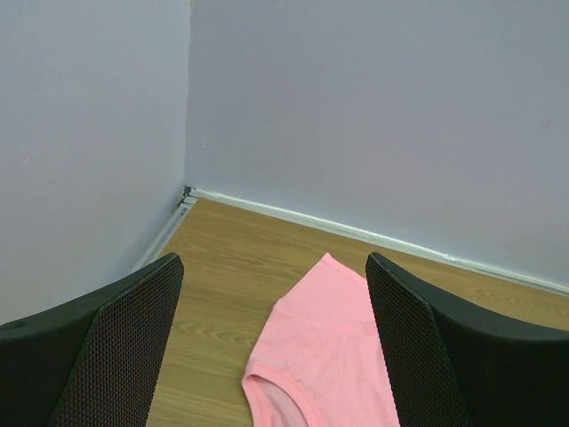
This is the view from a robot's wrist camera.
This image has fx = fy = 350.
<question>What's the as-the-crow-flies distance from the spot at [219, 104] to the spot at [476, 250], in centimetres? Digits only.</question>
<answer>64.2</answer>
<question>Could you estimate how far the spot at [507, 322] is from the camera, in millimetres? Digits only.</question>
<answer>77</answer>
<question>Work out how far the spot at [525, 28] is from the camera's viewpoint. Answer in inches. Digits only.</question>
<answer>20.9</answer>
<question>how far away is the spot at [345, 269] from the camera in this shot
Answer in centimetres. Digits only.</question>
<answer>66.9</answer>
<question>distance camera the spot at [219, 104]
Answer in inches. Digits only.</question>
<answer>26.8</answer>
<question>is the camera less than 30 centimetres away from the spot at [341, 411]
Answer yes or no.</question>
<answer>No.</answer>
